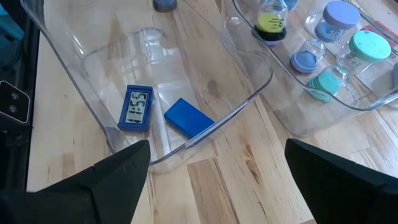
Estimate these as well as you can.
<question>Check the length of the blue block at (187, 117).</question>
<answer>approx. 2 in</answer>
<question>How about the blue block at (187, 117), does it exceed 0.9 in across? (Y/N)</question>
<answer>Y</answer>
<question>Depth to the dark blue flat rectangle at (135, 108), please.</question>
<answer>approx. 10 in</answer>
<question>Please report the distance between the lens and the blue block at (187, 117).</question>
<answer>approx. 10 in</answer>
